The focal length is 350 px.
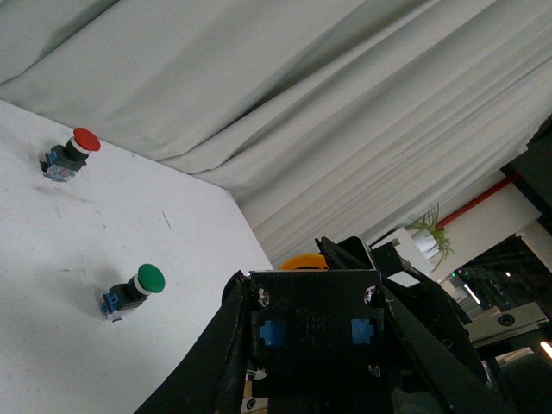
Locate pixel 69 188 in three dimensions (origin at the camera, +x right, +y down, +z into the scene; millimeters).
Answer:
(-292, -33, 481)

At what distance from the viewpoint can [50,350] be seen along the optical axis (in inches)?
12.85

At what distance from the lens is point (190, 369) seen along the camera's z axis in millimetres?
66

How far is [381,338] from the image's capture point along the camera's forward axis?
83 mm

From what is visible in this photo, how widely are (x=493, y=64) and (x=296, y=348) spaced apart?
48.42 inches

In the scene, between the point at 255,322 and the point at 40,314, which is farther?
the point at 40,314

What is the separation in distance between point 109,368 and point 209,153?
1.656ft

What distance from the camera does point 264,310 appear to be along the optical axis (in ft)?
0.273

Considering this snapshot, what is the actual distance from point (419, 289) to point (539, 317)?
0.159 ft

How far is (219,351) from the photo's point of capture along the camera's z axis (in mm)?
71

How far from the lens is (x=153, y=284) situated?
39.6 centimetres

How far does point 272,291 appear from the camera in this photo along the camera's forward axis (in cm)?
8.5

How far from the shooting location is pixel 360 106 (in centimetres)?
92.1

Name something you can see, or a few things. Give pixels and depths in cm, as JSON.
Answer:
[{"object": "red-capped button", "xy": [72, 153], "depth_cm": 45.0}]

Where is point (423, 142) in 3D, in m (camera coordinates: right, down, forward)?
(0.534, -0.250, 1.242)

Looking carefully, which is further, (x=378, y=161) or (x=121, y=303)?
(x=378, y=161)

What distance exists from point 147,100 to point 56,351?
0.399 metres
